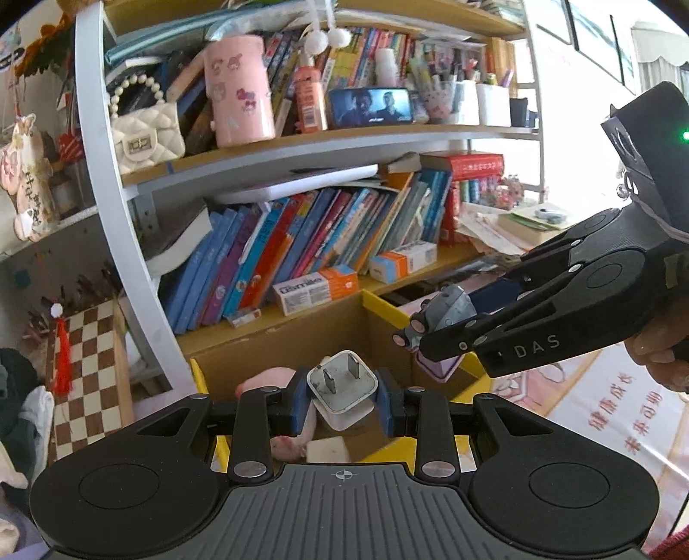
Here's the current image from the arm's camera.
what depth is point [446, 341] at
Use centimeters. 18 cm
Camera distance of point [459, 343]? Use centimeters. 17 cm
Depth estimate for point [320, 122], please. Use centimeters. 45 cm
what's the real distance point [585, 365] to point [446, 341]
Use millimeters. 372 mm
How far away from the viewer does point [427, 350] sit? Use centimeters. 19 cm
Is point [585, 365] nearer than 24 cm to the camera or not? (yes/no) no
